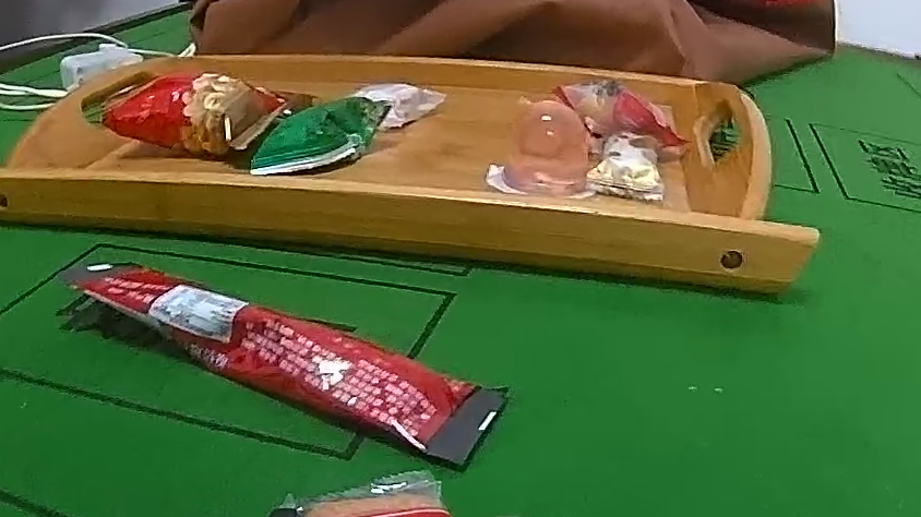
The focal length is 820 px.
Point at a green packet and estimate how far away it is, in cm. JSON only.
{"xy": [317, 139], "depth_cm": 36.4}
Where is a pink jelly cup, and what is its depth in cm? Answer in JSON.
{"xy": [546, 149], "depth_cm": 33.8}
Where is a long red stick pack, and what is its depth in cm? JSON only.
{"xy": [289, 362], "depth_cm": 22.9}
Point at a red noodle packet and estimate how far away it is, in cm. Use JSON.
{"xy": [180, 117], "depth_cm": 38.3}
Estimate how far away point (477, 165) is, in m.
0.379
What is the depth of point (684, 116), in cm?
44.4
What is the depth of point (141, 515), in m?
0.192
